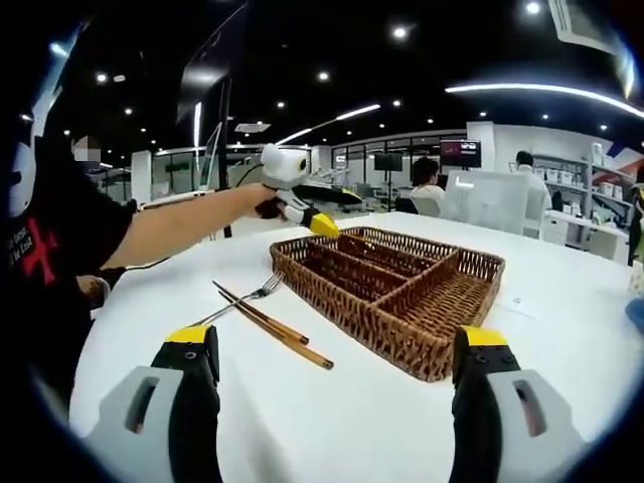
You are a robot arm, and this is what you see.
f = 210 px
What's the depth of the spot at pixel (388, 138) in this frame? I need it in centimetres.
Approximately 534 centimetres.
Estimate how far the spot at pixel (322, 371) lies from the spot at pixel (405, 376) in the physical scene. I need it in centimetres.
Best guess: 8 centimetres.
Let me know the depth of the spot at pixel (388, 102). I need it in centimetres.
382 centimetres or so.
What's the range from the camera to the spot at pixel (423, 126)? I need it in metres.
The spot at pixel (423, 126) sits about 4.74 metres away.
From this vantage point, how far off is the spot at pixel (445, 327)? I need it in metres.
Somewhere near 0.21 metres.
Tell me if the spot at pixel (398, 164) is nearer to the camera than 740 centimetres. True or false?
true
